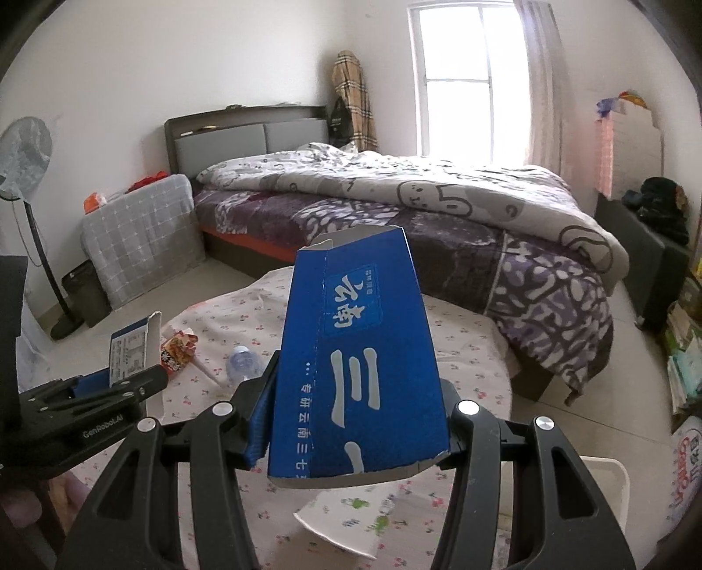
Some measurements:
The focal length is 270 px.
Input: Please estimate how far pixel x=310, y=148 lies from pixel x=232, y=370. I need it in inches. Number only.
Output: 79.1
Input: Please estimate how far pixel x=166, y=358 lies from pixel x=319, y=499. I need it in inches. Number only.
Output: 12.0
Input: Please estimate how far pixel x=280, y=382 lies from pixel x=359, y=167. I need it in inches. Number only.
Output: 54.5
